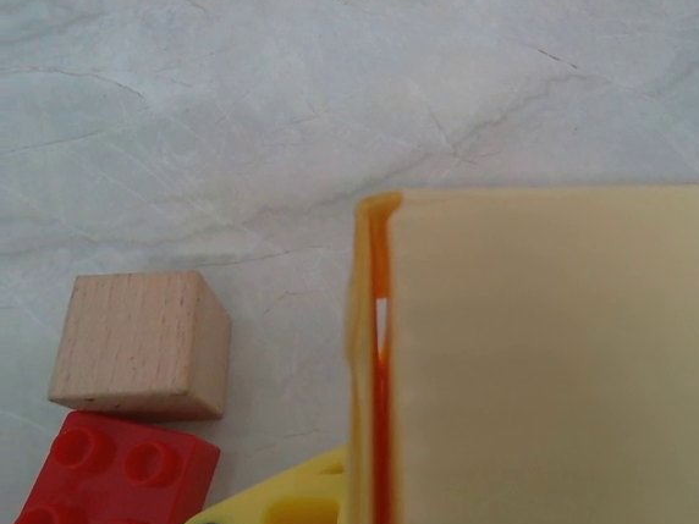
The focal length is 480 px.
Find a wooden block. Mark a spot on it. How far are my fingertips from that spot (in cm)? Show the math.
Where the fingertips would meet: at (388, 471), depth: about 9.3 cm
Wooden block: at (142, 354), depth: about 10.4 cm
Ahead = object depth - fingertip depth = 10.4 - 9.3 = 1.1 cm
Right of the fingertips: about -5.4 cm
Down from the fingertips: about -2.1 cm
Distance = sqrt(ahead^2 + right^2 + down^2) = sqrt(1.1^2 + (-5.4)^2 + (-2.1)^2) = 5.9 cm
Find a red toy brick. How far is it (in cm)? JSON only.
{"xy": [117, 486], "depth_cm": 10.1}
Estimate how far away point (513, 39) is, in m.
0.20
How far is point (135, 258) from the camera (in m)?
0.15
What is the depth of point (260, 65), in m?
0.19
